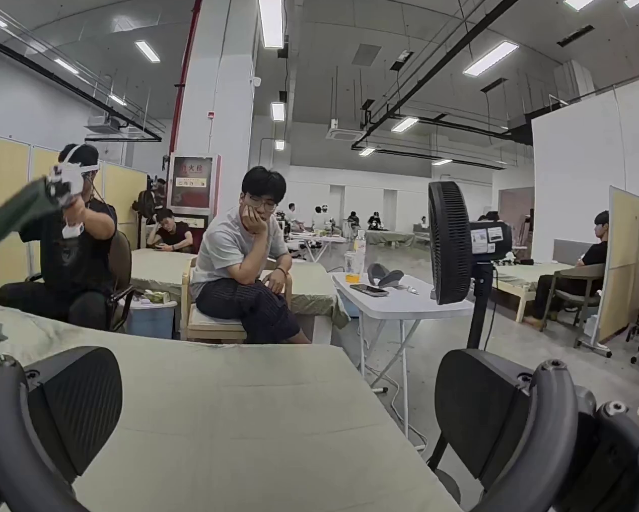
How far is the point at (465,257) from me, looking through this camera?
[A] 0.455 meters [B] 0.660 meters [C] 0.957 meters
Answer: B
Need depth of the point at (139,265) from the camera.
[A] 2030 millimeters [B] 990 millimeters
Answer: A
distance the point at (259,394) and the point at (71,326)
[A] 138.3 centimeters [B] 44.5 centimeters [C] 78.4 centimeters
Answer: C
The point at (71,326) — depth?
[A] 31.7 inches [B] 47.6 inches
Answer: A
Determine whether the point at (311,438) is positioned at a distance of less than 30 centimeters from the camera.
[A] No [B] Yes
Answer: A
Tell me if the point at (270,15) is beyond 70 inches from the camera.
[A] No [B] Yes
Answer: B
